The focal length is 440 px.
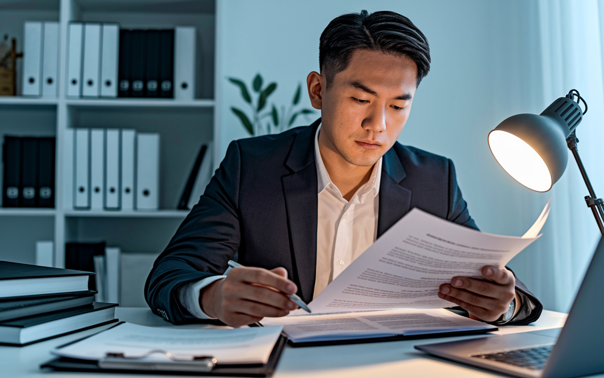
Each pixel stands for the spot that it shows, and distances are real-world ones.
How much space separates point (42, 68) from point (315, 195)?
160 cm

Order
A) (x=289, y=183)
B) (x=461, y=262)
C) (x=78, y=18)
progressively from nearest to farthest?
(x=461, y=262) → (x=289, y=183) → (x=78, y=18)

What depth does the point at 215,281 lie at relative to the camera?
0.78 metres

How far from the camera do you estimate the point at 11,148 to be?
1996mm

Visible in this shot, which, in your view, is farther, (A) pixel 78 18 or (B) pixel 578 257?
(A) pixel 78 18

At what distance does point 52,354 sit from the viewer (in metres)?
0.54

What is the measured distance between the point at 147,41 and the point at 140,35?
4 cm

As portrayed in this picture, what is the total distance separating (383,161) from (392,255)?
2.28ft

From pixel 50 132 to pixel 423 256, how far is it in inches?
90.6

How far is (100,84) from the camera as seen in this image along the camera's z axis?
204 centimetres

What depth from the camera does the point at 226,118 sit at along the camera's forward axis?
2473 mm

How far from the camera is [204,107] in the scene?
6.94 ft

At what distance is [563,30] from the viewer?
1.99m

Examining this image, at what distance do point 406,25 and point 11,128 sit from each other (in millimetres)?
2145

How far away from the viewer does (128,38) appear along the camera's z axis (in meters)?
2.03

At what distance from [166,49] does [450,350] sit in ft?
6.09

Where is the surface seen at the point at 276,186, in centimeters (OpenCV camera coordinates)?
(-7, -1, 121)

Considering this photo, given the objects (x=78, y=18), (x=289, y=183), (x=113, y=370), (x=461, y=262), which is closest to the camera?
(x=113, y=370)

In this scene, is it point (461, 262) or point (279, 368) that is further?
point (461, 262)

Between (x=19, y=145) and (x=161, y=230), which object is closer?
(x=19, y=145)

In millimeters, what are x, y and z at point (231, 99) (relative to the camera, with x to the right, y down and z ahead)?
(-392, -498, 2479)

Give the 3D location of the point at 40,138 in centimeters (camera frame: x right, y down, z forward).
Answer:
(-120, -23, 204)

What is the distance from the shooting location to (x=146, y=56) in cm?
204
